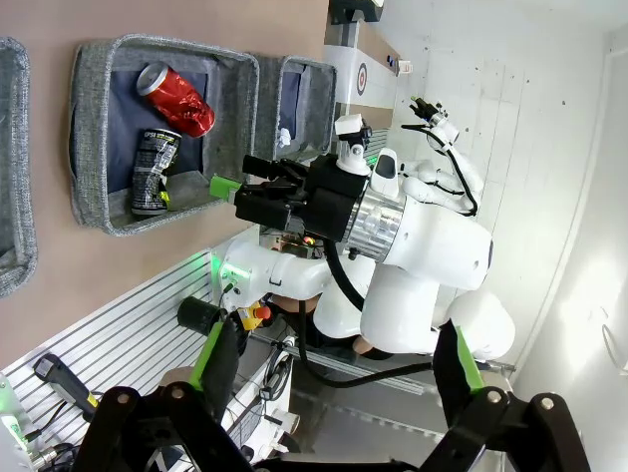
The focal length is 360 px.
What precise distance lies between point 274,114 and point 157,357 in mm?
616

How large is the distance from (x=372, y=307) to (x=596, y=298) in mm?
2728

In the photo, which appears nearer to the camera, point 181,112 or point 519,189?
point 181,112

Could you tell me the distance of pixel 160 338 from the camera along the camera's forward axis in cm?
78.7

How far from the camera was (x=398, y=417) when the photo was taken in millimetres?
3153

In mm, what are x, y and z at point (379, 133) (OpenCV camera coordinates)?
(453, -716, 2425)

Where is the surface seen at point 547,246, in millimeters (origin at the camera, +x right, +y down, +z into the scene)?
(2302, 100, 3049)

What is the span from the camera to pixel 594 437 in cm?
156.4

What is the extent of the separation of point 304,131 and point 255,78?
14.43 inches

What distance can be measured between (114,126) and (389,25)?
345.4 centimetres

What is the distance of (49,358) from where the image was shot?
1.537 ft

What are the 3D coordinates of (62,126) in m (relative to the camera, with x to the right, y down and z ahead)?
(-0.282, -0.124, 0.323)

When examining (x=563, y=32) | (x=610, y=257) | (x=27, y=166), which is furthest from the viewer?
(x=563, y=32)

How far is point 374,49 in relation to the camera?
1.930 meters

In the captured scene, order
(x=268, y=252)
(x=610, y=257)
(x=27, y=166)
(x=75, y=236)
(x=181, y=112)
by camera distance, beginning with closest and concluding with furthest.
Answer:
(x=27, y=166), (x=75, y=236), (x=181, y=112), (x=268, y=252), (x=610, y=257)

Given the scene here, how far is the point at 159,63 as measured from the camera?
393 mm

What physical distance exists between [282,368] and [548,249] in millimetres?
3048

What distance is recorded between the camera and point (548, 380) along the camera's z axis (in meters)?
2.620

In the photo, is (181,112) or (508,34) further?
(508,34)

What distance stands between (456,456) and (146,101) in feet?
1.619

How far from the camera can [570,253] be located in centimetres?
288.5

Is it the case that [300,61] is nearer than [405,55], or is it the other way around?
[300,61]

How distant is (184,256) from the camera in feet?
1.962
